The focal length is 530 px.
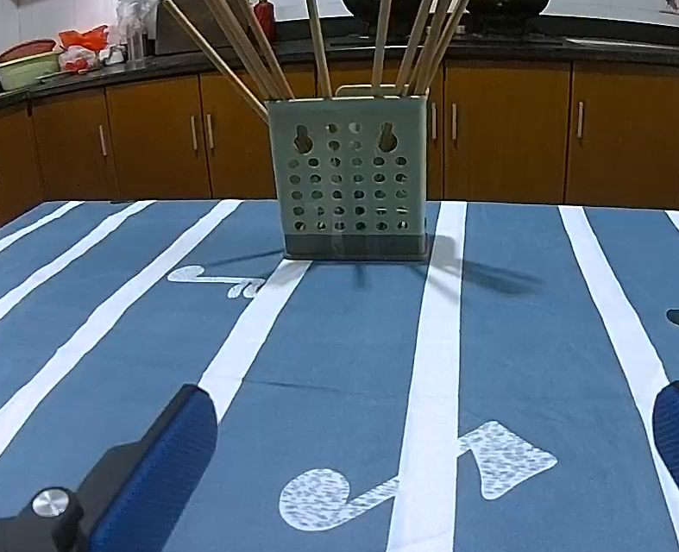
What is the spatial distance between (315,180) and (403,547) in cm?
31.3

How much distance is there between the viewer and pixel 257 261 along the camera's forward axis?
0.481 m

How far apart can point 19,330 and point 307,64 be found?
130.2 centimetres

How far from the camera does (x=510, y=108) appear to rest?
4.742 ft

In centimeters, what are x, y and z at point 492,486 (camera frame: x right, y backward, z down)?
(6.9, -23.1, 10.1)

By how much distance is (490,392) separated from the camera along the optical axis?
29.4 cm

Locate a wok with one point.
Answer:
(405, 3)

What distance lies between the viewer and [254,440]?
276 millimetres

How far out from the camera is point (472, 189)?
5.172 ft

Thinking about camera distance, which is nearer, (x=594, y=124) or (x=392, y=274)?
(x=392, y=274)

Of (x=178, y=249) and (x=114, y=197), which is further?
(x=114, y=197)

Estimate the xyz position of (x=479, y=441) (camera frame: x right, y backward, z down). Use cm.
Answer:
(7.0, -25.9, 8.7)

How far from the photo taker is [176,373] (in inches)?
13.17

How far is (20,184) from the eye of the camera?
1694mm

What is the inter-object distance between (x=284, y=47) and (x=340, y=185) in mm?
1381

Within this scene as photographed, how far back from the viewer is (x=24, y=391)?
0.319 metres

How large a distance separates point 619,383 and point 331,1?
6.534ft

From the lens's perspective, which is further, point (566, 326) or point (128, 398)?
point (566, 326)
